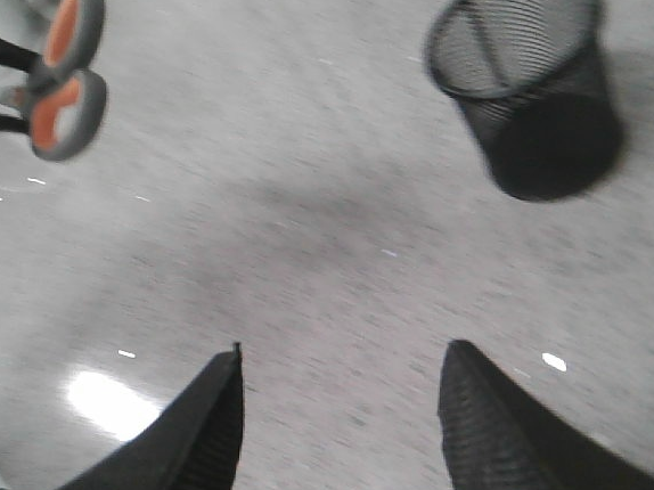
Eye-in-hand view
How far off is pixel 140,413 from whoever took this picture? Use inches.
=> approximately 16.4 in
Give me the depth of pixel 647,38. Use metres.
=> approximately 0.350 m
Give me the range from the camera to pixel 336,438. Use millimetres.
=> approximately 323 mm
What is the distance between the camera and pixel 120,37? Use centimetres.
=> approximately 80.4 cm
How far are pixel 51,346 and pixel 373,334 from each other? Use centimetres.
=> approximately 32.6 cm
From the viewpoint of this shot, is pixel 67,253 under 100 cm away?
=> yes
